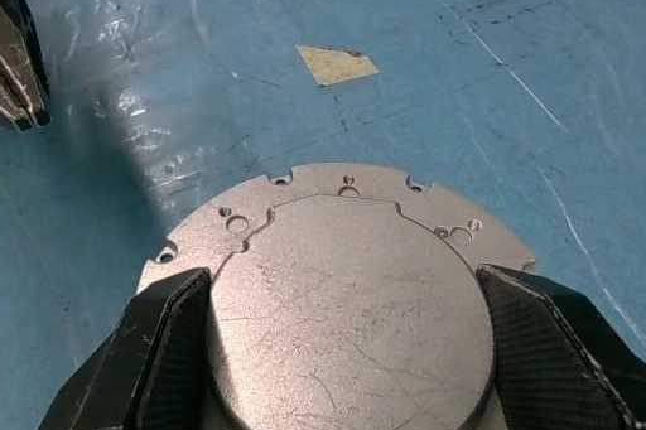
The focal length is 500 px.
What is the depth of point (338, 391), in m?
0.083
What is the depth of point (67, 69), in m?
0.215
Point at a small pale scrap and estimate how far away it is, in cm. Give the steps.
Pixel: (333, 66)
Edges: (307, 65), (378, 72)
Size in the image = sqrt((378 - 307)^2 + (72 - 65)^2) = 71 px
Real size: about 2.9 cm
Distance from the camera = focal length * real size / size in the image = 500 * 2.9 / 71 = 20.4 cm
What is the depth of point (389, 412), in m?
0.081
